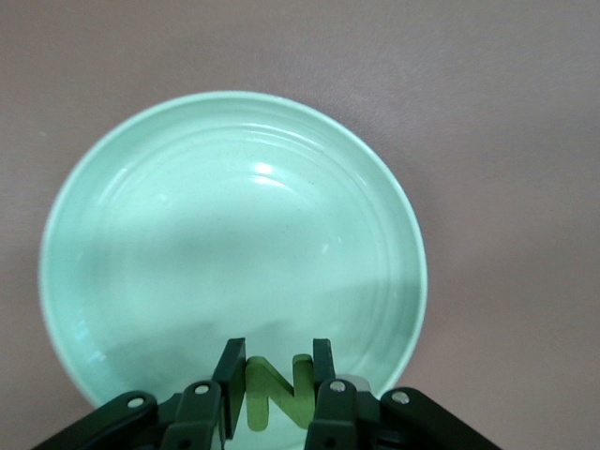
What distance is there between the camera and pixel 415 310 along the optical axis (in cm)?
19.0

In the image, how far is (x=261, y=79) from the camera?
0.196 m

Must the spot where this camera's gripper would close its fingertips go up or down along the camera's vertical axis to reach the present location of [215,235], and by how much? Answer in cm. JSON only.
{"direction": "up", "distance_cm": 5.5}

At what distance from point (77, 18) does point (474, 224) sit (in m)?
0.245

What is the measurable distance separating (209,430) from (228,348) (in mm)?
61

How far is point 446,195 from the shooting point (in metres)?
0.208

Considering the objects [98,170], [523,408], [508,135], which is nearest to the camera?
[98,170]

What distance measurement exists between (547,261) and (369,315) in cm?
11.2

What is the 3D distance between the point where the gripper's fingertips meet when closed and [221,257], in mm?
69

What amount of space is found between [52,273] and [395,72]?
20.9 cm

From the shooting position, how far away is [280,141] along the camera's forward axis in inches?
7.55

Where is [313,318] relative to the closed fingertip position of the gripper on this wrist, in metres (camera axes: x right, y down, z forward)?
(0.017, -0.006, 0.047)

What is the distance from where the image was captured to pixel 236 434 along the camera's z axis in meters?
0.207

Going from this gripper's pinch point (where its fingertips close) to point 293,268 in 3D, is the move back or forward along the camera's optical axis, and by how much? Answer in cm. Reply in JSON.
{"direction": "forward", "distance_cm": 4.3}

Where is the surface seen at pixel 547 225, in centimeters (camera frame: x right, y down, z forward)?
(14.5, -0.1, 21.2)

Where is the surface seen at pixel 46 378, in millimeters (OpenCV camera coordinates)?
(-153, 91, 216)

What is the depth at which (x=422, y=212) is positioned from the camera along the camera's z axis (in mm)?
209

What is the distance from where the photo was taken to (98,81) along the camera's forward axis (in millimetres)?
194

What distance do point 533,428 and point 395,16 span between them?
0.867 ft

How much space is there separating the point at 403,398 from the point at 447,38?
18.4 cm

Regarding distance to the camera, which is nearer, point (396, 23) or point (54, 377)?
point (396, 23)

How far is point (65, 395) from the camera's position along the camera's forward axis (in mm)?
217

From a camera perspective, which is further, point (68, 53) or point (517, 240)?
point (517, 240)

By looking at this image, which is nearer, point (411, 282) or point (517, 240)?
point (411, 282)

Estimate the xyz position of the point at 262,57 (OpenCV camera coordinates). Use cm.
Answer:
(-2.1, -9.1, 19.5)

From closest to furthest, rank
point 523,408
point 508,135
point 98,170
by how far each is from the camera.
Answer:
point 98,170
point 508,135
point 523,408

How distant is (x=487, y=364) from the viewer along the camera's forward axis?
223mm
